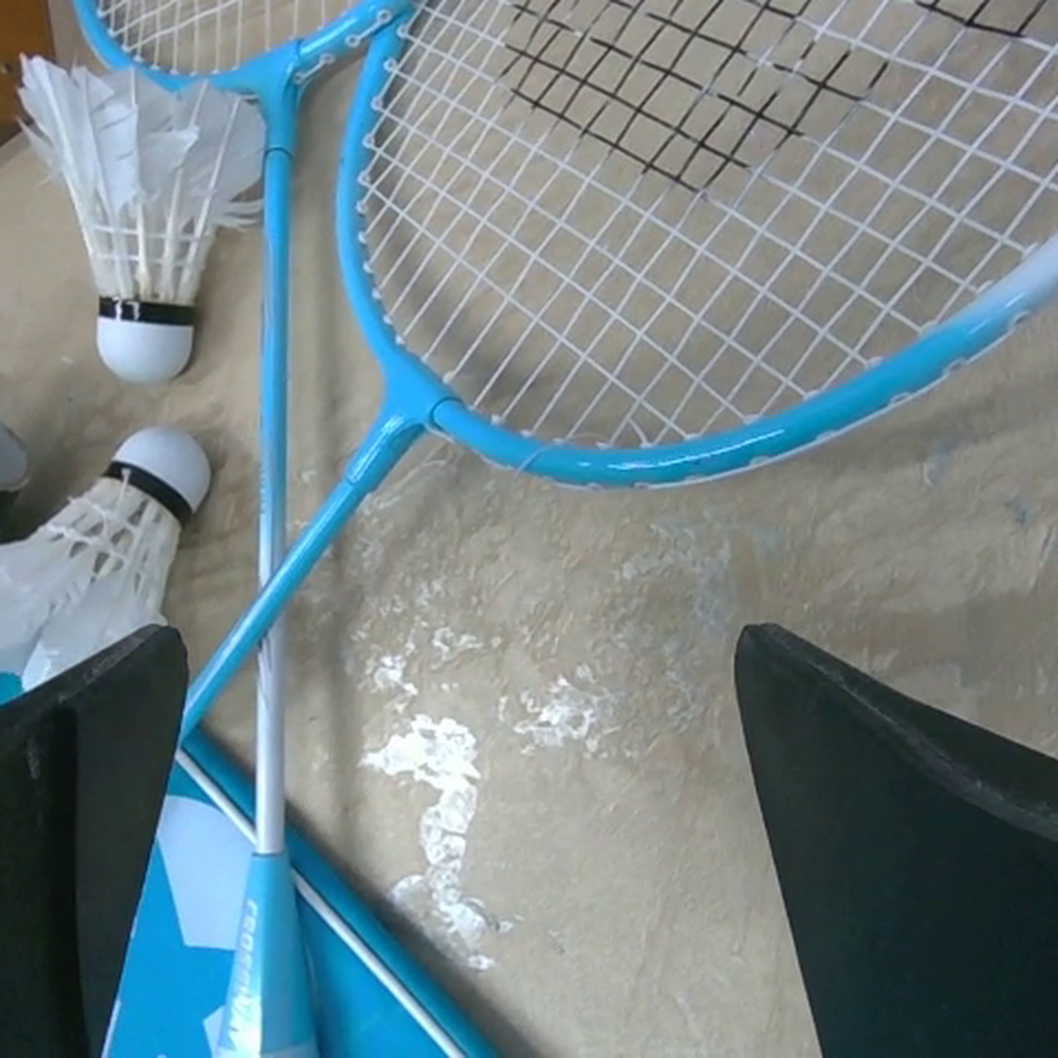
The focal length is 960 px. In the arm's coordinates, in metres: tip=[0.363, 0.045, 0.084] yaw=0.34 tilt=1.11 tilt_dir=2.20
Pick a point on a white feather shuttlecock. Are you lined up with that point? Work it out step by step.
White feather shuttlecock: pixel (58, 589)
Going straight down, the gripper lands at: (629, 653)
Error right in the picture ≈ -0.117 m
Error up in the picture ≈ 0.015 m
Picture right, in the arm's axes = (cos(yaw), sin(yaw)) = (cos(0.34), sin(0.34)) = (0.943, 0.333)
Picture up, in the arm's axes = (-sin(yaw), cos(yaw)) = (-0.333, 0.943)
Move = error right × picture right + error up × picture up = -0.117 × (0.943, 0.333) + 0.015 × (-0.333, 0.943) = (-0.115, -0.025) m
New position = tip + move = (0.363, 0.045) + (-0.115, -0.025) = (0.248, 0.020) m
Distance to move = √((-0.115)² + (-0.025)²) = 0.118 m
Lined up (within 0.02 m)? 0.118 ≥ 0.02, so no
